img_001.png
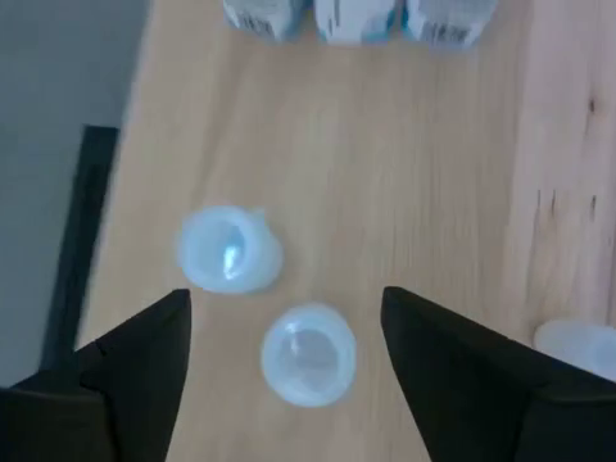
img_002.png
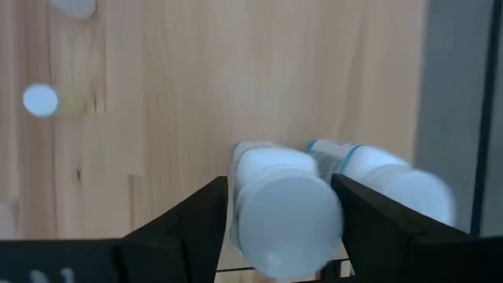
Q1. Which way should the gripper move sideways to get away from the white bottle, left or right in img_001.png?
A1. Left.

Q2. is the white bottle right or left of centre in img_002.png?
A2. Right.

